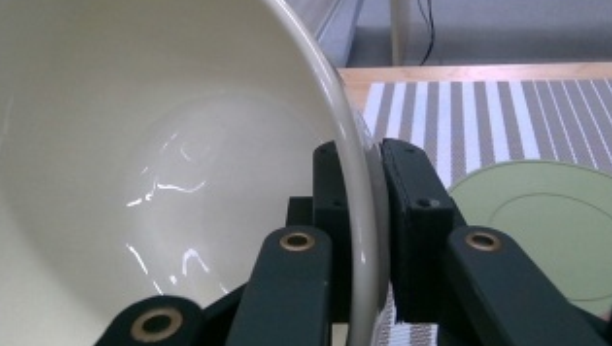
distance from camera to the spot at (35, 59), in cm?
About 15.4 centimetres
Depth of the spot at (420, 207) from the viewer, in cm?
About 7.3 centimetres
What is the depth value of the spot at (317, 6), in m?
About 2.478 metres
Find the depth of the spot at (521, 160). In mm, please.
About 316 millimetres
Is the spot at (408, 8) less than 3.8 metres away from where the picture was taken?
Yep
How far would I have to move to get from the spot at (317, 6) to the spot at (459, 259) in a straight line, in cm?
About 261.6 centimetres
